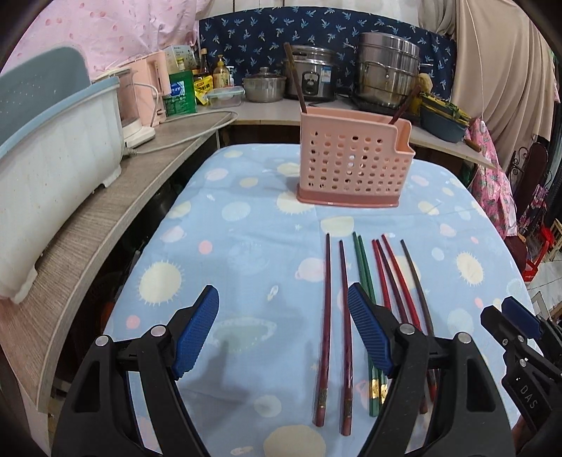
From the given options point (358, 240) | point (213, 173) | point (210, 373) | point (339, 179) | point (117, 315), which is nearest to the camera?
point (210, 373)

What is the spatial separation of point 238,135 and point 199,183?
15.44 inches

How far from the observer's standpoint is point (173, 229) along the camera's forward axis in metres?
0.31

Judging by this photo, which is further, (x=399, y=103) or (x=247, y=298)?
(x=399, y=103)

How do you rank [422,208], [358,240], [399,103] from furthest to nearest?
[399,103]
[422,208]
[358,240]

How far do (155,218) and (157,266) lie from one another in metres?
0.29

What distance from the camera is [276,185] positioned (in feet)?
1.28

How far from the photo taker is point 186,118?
1.864ft

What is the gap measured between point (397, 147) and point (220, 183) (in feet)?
1.09

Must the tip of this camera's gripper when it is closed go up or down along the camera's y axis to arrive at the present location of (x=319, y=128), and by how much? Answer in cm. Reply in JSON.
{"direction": "up", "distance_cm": 17.0}

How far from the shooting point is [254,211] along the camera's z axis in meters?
0.34

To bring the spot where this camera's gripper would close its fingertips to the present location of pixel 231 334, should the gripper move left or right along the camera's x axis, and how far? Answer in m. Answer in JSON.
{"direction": "left", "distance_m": 0.052}

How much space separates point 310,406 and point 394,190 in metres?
0.34

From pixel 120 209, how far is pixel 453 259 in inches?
19.99

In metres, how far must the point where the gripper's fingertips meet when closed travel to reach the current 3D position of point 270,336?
0.10

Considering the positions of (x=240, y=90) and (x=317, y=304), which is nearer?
(x=317, y=304)

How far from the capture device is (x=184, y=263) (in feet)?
0.86

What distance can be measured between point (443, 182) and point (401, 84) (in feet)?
1.61

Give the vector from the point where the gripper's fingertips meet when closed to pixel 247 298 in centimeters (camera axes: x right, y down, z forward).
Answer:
(-3.9, 4.4, 10.1)

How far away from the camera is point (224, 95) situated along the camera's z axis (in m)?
0.69

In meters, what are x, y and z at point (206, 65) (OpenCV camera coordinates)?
(-0.380, -0.819, 0.815)

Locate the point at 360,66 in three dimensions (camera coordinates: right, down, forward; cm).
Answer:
(31.9, -65.4, 65.2)

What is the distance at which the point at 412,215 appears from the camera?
332 millimetres

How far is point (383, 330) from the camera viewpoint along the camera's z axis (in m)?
0.07

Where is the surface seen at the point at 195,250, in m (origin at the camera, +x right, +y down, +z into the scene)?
(-0.119, 0.031, 0.279)

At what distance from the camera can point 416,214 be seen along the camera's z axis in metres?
0.33

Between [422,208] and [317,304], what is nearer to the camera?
[317,304]
